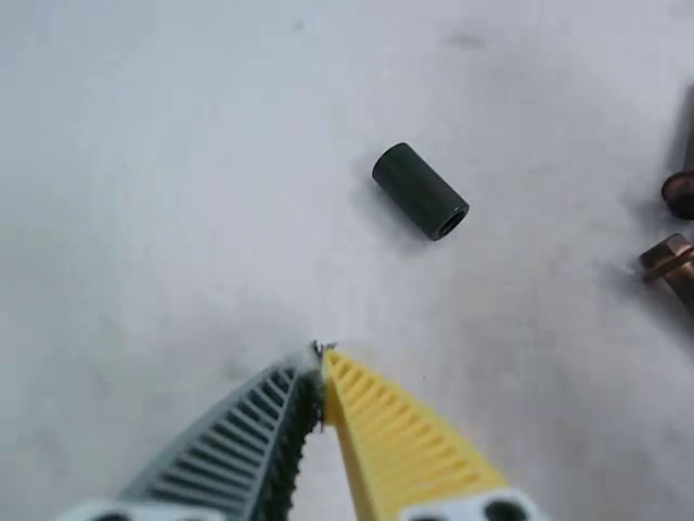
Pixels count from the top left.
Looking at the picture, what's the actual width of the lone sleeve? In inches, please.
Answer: Width-wise, the lone sleeve comes in at 0.7 in.
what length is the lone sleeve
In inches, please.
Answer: Measured end to end, the lone sleeve is approximately 1.5 in.
